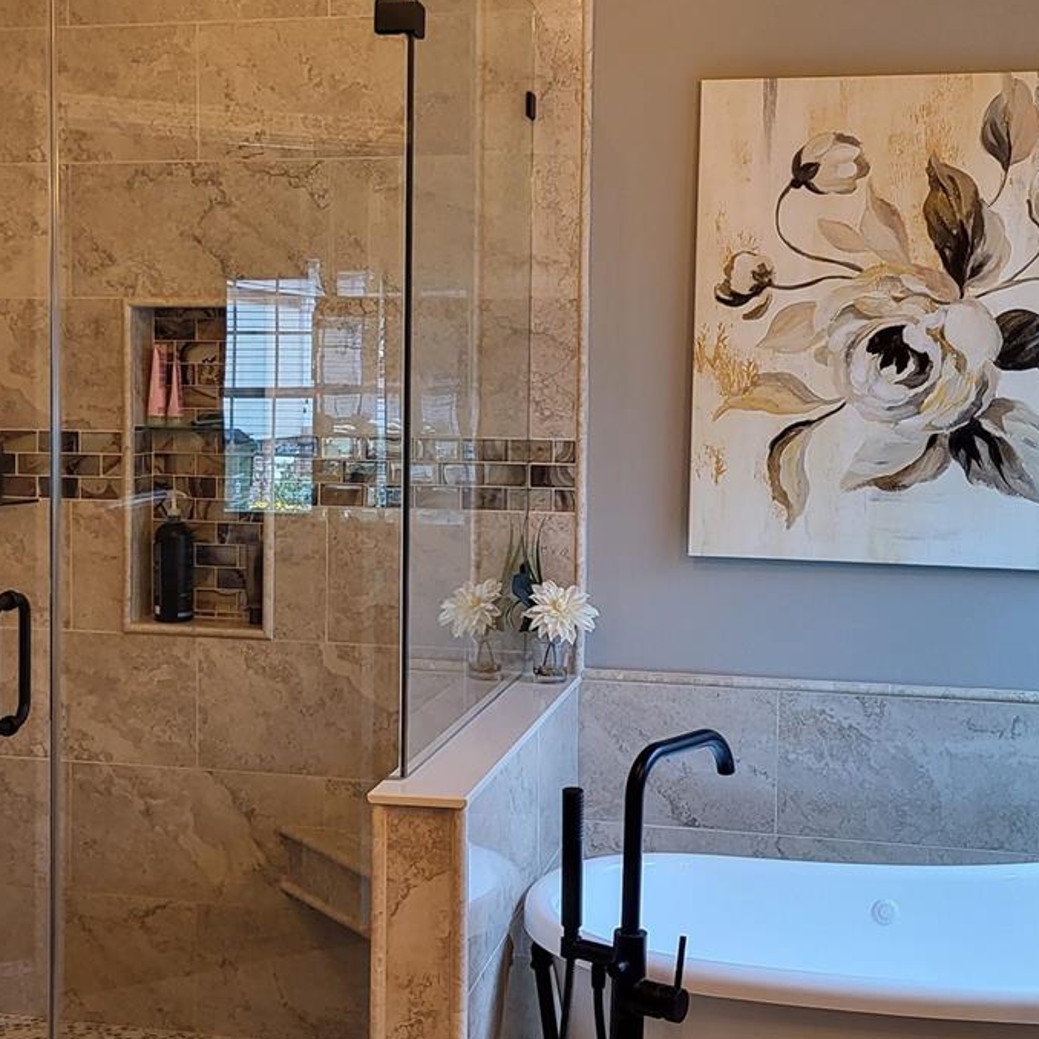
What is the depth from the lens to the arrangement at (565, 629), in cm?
348.3
